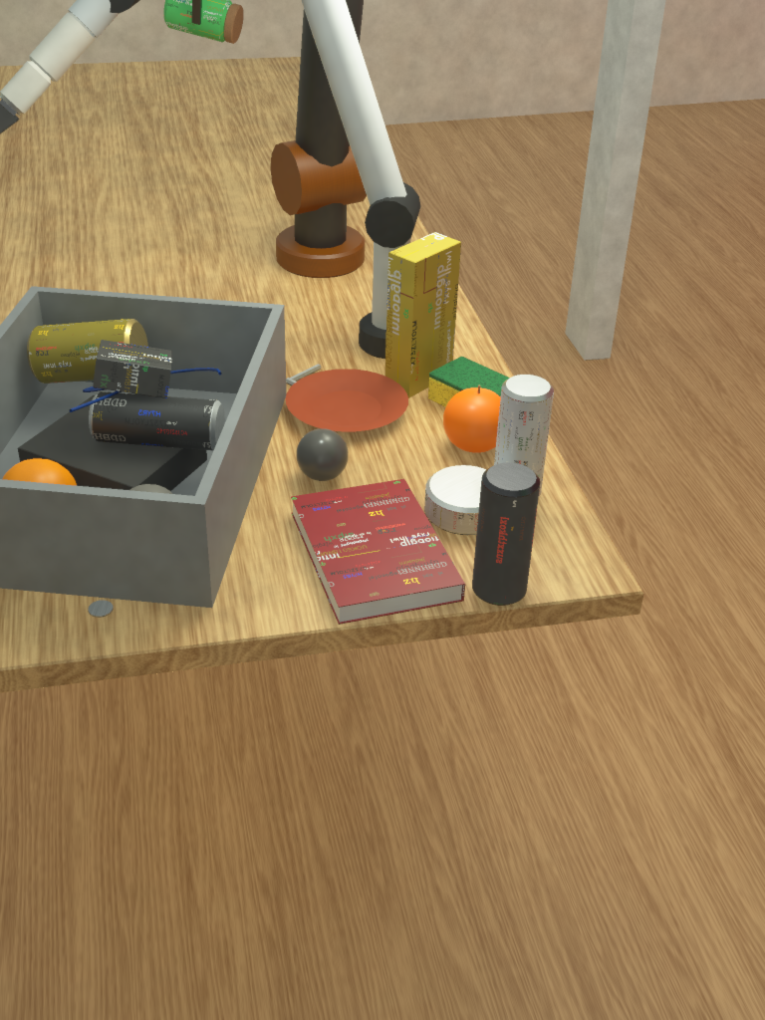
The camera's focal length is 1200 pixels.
quick q: the box @ (421,310) farther from cam than the jar @ (213,19)? -> no
Tell me if the coin @ (101,609) is beyond 0.7 m from the camera. -> yes
Determine whether point (686,181) or the hex key @ (303,375) is closer to the camera. -> the hex key @ (303,375)
Compute the depth of point (199,473) in camera coordinates. I need it in meters. Round it. -> 1.3 m
